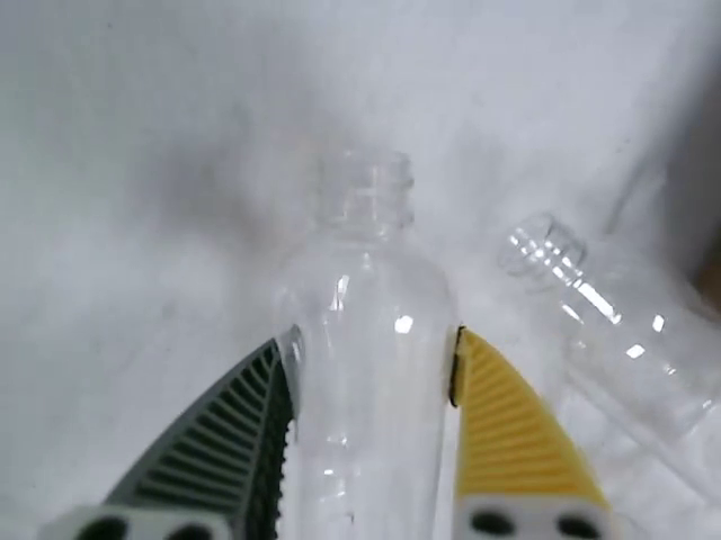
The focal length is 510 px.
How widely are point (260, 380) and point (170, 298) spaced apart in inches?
2.07

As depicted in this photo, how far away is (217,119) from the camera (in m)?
0.14

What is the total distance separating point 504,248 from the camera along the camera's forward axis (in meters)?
0.16

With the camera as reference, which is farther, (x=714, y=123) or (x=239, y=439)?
(x=714, y=123)

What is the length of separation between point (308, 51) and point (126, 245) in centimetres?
7.5

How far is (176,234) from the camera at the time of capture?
146 millimetres

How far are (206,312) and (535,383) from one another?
107 millimetres

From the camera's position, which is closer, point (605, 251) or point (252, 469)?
point (252, 469)

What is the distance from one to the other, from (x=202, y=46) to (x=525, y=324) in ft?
0.41

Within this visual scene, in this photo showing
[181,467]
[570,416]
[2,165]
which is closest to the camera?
[181,467]

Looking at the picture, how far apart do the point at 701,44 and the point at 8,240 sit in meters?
0.21

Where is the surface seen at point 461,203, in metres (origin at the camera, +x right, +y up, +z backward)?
(0.030, 0.021, -0.155)

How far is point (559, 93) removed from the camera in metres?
0.15

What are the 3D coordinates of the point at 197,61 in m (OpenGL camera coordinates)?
(-0.045, 0.057, -0.139)

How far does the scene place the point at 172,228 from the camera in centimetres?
14.5

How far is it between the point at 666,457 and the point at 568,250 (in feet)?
0.28

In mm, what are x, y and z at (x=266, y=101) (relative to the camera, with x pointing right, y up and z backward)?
(-27, 48, -143)

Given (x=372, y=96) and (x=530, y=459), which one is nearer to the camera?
(x=530, y=459)

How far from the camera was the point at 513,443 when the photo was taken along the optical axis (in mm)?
95

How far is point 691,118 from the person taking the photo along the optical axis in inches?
6.29

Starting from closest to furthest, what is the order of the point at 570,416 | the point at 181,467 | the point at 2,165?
1. the point at 181,467
2. the point at 2,165
3. the point at 570,416

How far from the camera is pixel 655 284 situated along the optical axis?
0.547 feet

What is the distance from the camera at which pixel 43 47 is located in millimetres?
134
